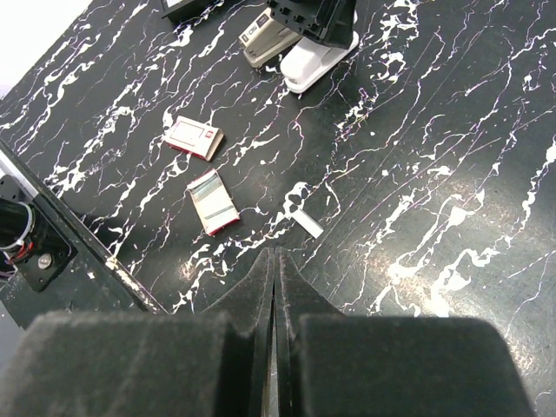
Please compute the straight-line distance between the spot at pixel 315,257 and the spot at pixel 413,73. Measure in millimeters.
About 235 millimeters.

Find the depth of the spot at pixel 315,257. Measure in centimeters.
Roughly 34.3 centimeters from the viewpoint.

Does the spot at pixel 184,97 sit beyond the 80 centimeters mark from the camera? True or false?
false

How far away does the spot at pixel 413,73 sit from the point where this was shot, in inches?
It's 15.0 inches away.

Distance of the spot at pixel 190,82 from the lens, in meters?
0.466 meters.

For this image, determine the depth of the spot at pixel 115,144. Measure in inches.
Roughly 18.4 inches.

